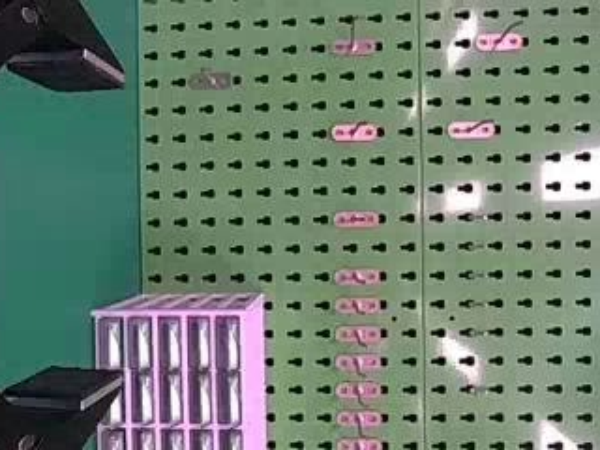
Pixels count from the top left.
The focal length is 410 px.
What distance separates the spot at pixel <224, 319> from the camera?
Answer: Roughly 56.9 cm from the viewpoint.
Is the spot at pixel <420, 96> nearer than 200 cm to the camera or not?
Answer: yep
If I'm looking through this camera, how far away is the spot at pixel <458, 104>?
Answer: I'd say 71.8 cm.
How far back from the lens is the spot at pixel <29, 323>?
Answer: 46.2 cm.
